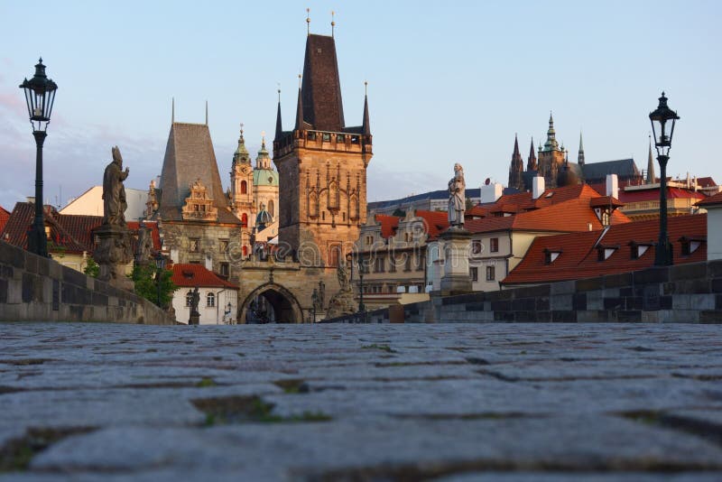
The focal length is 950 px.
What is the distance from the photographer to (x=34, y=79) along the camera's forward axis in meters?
15.5

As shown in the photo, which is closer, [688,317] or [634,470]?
[634,470]

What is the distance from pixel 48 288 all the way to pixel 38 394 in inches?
405

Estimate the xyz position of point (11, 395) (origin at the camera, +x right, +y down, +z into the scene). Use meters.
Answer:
(-1.19, 0.53, 3.23)

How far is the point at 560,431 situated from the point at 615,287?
13.3m

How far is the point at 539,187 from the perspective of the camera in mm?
78750

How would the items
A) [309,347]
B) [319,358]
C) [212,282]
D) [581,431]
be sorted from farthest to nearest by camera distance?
[212,282]
[309,347]
[319,358]
[581,431]

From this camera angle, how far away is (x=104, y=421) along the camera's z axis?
7.91 feet

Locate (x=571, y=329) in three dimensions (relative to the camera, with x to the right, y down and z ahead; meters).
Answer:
(2.13, 0.90, 9.62)

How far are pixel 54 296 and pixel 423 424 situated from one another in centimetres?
1183

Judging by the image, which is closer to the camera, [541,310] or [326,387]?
[326,387]

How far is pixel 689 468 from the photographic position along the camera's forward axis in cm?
173

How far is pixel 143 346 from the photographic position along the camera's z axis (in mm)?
6758

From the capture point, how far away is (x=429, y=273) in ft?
228

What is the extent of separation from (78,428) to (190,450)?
1.87 feet

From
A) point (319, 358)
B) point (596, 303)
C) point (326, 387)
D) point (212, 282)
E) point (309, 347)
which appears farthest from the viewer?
point (212, 282)

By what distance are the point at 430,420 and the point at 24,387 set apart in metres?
1.82

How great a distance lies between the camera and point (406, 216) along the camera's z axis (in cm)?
7662

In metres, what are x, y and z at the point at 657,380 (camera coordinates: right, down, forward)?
(1.11, 0.52, 3.58)

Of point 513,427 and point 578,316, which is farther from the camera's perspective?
point 578,316

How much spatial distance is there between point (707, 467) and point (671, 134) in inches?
593

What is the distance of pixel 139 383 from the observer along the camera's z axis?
11.9ft

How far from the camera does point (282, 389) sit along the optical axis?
341 centimetres
